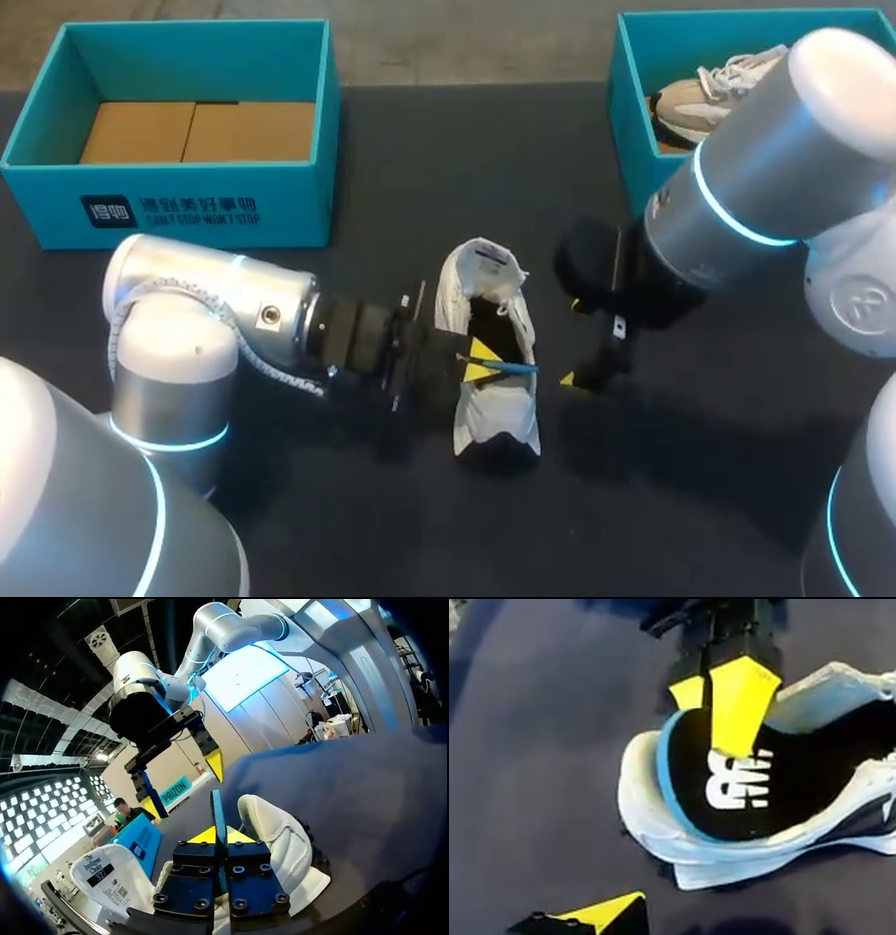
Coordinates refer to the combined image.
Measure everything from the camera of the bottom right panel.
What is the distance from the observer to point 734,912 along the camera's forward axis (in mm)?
228

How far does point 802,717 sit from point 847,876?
0.408 ft

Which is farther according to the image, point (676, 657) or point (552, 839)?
point (676, 657)

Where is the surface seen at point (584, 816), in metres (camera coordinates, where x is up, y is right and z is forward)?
(-0.039, -0.073, 0.279)

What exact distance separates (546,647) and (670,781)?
31.2 cm

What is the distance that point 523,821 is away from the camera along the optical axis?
11.40 inches

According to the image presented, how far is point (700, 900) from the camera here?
0.774 ft

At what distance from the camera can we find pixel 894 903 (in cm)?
20.2

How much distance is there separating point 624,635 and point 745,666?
0.245 meters

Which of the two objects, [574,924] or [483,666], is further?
[483,666]

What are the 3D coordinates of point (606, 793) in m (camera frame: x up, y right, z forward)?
(-0.020, -0.054, 0.283)

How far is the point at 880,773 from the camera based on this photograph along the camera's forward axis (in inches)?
5.62

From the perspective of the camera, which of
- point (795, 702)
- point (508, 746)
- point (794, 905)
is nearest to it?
point (795, 702)

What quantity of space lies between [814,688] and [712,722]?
62mm

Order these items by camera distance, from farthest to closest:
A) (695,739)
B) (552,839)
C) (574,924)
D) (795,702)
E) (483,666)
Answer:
(483,666)
(552,839)
(795,702)
(695,739)
(574,924)

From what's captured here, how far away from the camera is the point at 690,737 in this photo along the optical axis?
5.59 inches

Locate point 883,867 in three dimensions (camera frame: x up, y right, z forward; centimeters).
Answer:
(-7.4, 14.8, 21.5)

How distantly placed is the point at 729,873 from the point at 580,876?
0.384 feet

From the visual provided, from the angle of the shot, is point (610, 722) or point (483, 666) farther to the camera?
point (483, 666)

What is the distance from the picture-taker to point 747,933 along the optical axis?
220 mm

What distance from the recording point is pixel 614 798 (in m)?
0.280

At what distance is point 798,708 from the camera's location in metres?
0.178

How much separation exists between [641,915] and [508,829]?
0.233 meters
